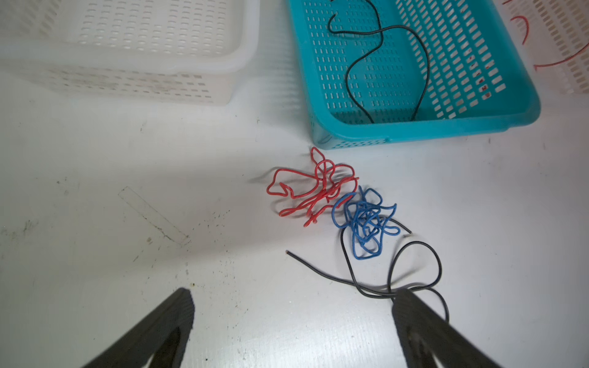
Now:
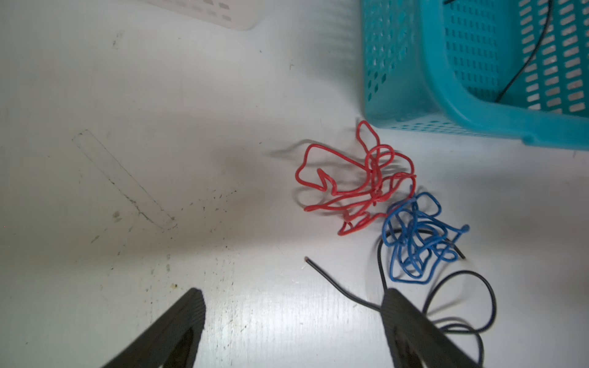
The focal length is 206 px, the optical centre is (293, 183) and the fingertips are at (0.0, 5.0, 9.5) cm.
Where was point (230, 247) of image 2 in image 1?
[230, 251]
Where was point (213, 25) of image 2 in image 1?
[203, 106]
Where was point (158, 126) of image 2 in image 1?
[173, 176]
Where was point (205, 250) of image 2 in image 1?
[212, 255]
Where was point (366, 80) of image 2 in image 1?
[309, 120]
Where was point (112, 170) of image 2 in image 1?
[144, 209]
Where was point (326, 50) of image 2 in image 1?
[281, 105]
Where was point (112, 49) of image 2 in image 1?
[140, 133]
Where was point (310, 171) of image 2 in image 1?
[277, 186]
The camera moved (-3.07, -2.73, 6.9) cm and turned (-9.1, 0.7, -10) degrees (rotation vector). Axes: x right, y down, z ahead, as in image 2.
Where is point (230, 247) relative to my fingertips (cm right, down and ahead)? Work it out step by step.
Match in image 1: (230, 251)
Lens distortion: small
With the camera's turn undone = (230, 251) rotated by (9.1, -0.7, 10) degrees = (222, 205)
Disparity in y = 205 − 247 = -42 px
Pixels from centre = 205 − 183 = 22 px
Depth = (focal length × move down − pixels from centre × move ahead) / disparity = (206 × (-2.73) − 22 × 6.9) / (-42) = (-562.38 − 151.8) / (-42) = -714.18 / (-42) = 17.0 cm
Right of the camera ≈ -5.2 cm
Down from the camera ≈ 5.0 cm
Offset = (right, down, depth) − fingertips = (-5.2, 5.0, 17.0) − (0.0, 5.0, 9.5) = (-5.2, 0.0, 7.5) cm
If I closed now, would that point be between the fingertips? no
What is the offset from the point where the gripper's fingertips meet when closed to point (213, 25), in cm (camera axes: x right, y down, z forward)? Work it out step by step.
Match in image 1: (203, 106)
Lens distortion: small, but non-square pixels can throw off triangulation
Depth ≈ 17.2 cm
Right of the camera ≈ -6.7 cm
Down from the camera ≈ -12.4 cm
Offset = (right, down, depth) − fingertips = (-6.7, -12.4, 17.2) − (0.0, 5.0, 9.5) = (-6.7, -17.4, 7.7) cm
If I closed now, would that point be between the fingertips? no
